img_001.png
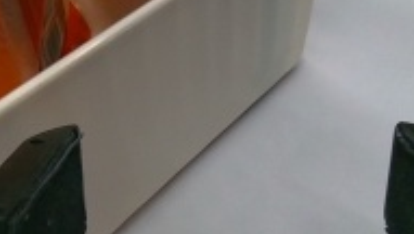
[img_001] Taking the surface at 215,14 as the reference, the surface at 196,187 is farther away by 1.6 in.
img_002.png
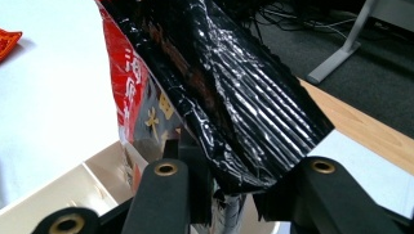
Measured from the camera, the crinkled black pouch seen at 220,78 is 2.9 in away.
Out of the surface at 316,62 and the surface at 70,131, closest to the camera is the surface at 70,131.
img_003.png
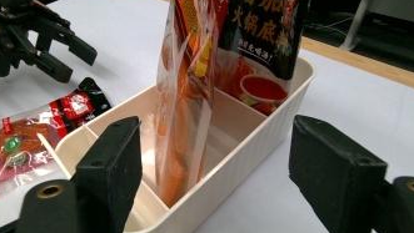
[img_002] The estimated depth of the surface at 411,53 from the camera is 65.8 in.
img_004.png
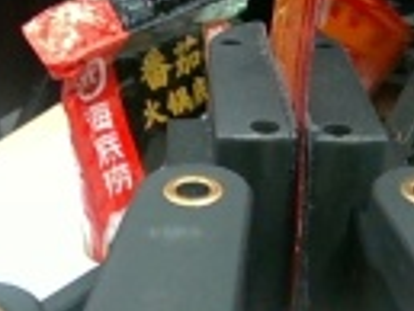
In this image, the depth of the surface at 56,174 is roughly 25.1 in.
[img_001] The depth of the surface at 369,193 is 7.6 in.
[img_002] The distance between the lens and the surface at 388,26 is 69.6 in.
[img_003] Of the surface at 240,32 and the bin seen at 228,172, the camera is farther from the surface at 240,32.
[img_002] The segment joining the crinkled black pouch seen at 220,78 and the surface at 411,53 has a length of 80.6 in.
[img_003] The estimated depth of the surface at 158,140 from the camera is 9.5 in.
